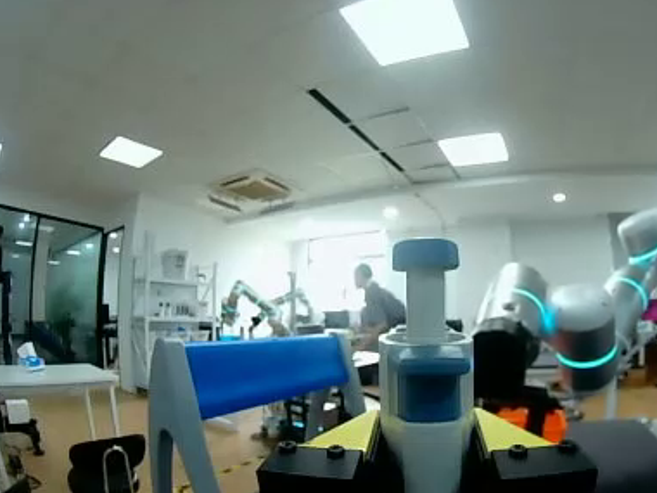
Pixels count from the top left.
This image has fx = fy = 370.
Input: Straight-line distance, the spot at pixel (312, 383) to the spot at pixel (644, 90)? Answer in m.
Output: 3.00 meters.
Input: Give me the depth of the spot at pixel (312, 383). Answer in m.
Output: 0.42 meters.
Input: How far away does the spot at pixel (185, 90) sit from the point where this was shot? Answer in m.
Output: 2.50 meters.
